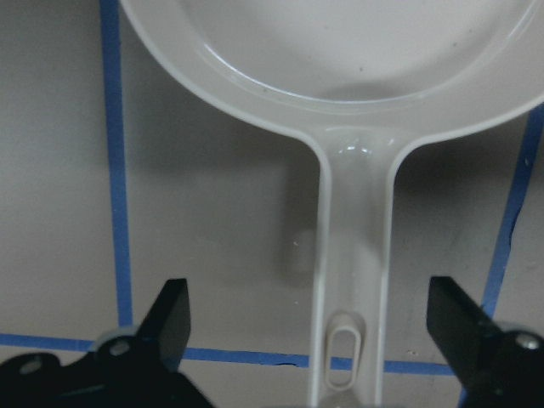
What depth would a depth sensor at the camera report for the surface at (x=274, y=107)?
21.0 centimetres

Which is farther out, the surface at (x=55, y=140) or the surface at (x=456, y=353)?
The surface at (x=55, y=140)

How far away from the viewer does the surface at (x=9, y=228) sit?
24.4 centimetres

What's the distance to the surface at (x=275, y=314) from the camera position?
25.3 centimetres

Please estimate how far the surface at (x=465, y=151) lies from the surface at (x=189, y=150).
16.1 centimetres

Can you tell how far the surface at (x=465, y=151) is from the camera?
22.9 centimetres

